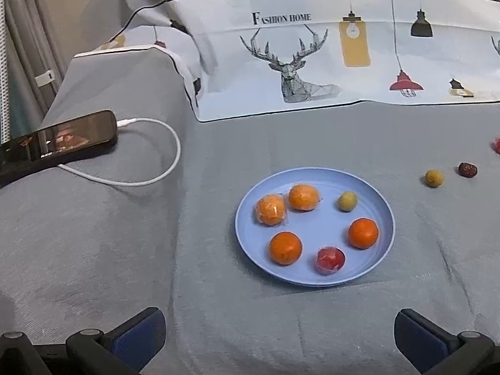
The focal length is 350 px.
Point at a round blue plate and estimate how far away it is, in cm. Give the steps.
Position in the image: (369, 194)
Edge pixels: (234, 221), (395, 233)
Span in the image = √((395 − 234)² + (233 − 221)²) = 161 px
Actual span ≈ 20.1 cm
Distance = focal length × actual span ÷ span in the image = 350 × 20.1 ÷ 161 = 43.7 cm
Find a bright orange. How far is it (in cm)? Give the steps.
Position in the image: (363, 233)
Edge pixels: (347, 229), (378, 237)
Span in the image = √((378 − 347)² + (237 − 229)²) = 32 px
Actual span ≈ 3.9 cm
Distance = focal length × actual span ÷ span in the image = 350 × 3.9 ÷ 32 = 42.7 cm
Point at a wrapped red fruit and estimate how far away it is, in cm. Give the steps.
Position in the image: (329, 259)
Edge pixels: (315, 265), (344, 254)
Span in the image = √((344 − 315)² + (265 − 254)²) = 31 px
Actual span ≈ 3.6 cm
Distance = focal length × actual span ÷ span in the image = 350 × 3.6 ÷ 31 = 40.6 cm
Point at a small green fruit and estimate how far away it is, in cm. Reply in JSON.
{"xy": [346, 200], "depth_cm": 46.4}
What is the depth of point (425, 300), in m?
0.376
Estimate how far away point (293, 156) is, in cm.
56.8
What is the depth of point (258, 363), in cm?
34.6
